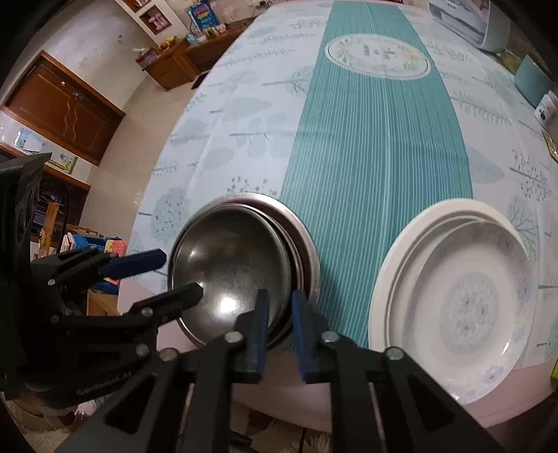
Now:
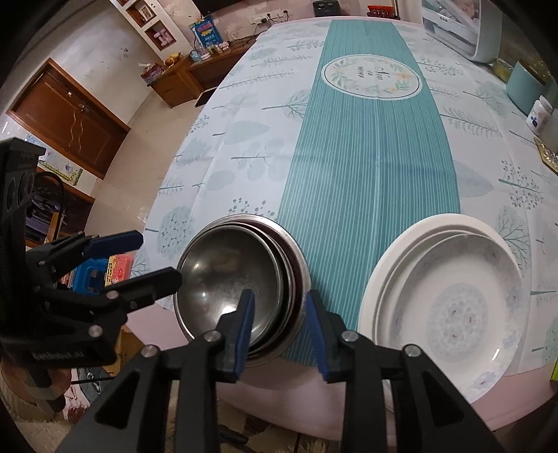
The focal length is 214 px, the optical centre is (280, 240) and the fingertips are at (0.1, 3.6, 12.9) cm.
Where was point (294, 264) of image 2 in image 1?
[301, 248]
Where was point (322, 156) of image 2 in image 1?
[328, 133]
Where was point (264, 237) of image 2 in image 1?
[268, 219]
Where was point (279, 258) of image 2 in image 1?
[285, 242]
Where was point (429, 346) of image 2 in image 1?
[441, 338]
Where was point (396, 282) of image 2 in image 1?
[409, 268]
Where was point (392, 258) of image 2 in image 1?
[406, 243]
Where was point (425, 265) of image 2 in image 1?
[441, 252]
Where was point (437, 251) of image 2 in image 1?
[452, 237]
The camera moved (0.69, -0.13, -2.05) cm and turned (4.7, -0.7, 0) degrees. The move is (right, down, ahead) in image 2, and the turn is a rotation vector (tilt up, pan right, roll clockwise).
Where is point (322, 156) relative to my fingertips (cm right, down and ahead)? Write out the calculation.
Same point in image 1: (328, 133)
Lens distortion: too large to triangulate
Depth by eye ≈ 26.7 cm
Right of the camera ≈ 5.6 cm
Down from the camera ≈ -11.2 cm
From the fingertips = (right, down, depth) − fingertips = (5.6, -11.2, 26.7) − (0.1, 3.6, 12.9) = (5.5, -14.8, 13.8) cm
Between the fingers? no
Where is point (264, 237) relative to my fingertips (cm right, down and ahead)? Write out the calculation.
Same point in image 1: (268, 219)
Lens distortion: small
With the camera's turn undone = (268, 219) rotated by (-4.7, 0.7, 0) degrees = (271, 237)
Parallax in x = 271 − 264 = 7 px, too small to triangulate
Depth by eye ≈ 17.8 cm
Right of the camera = (x − centre x) × depth ÷ focal length = (264 − 280) × 17.8 ÷ 214 = -1.3 cm
Down from the camera = (y − centre y) × depth ÷ focal length = (237 − 240) × 17.8 ÷ 214 = -0.2 cm
From the fingertips = (right, down, depth) − fingertips = (-1.3, -0.2, 17.8) − (0.1, 3.6, 12.9) = (-1.4, -3.8, 4.9) cm
Between the fingers? no
